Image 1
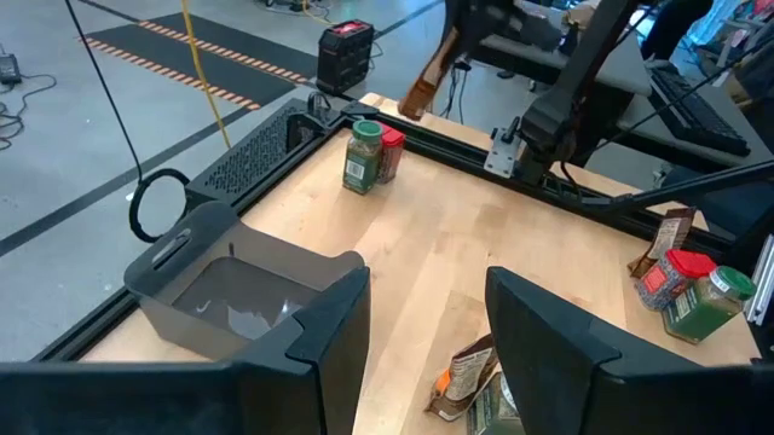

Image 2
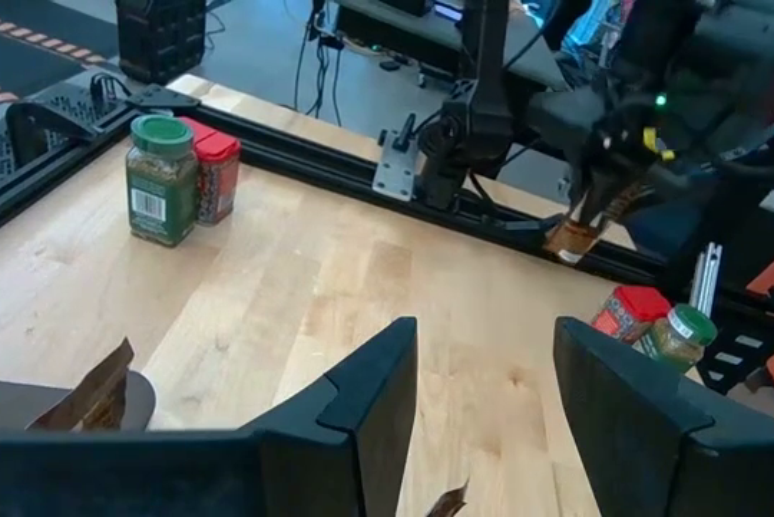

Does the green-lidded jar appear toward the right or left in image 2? left
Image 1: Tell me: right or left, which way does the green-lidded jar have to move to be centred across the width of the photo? left
